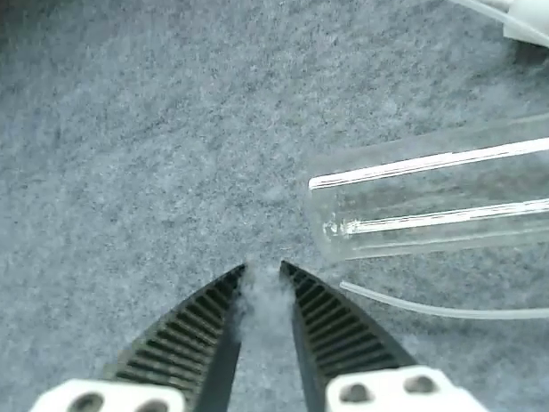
how far is it pixel (176, 109) to pixel (331, 396)
(A) 3.2 inches
(B) 2.1 inches
(C) 7.8 inches
(D) 5.0 inches
Answer: C
Pixel (98, 359) — depth?
(A) 36.4 inches
(B) 17.9 inches
(C) 8.9 inches
(D) 73.6 inches
Answer: C
Roughly how far is pixel (23, 133) from pixel (343, 290) in the actual scene?
(A) 43.9 inches
(B) 21.4 inches
(C) 10.5 inches
Answer: C
Need the farther of pixel (135, 408) and pixel (165, 338) from the camera.
(A) pixel (165, 338)
(B) pixel (135, 408)
Answer: A
camera to pixel (343, 290) longer than camera to pixel (331, 396)?
(A) No
(B) Yes
Answer: B
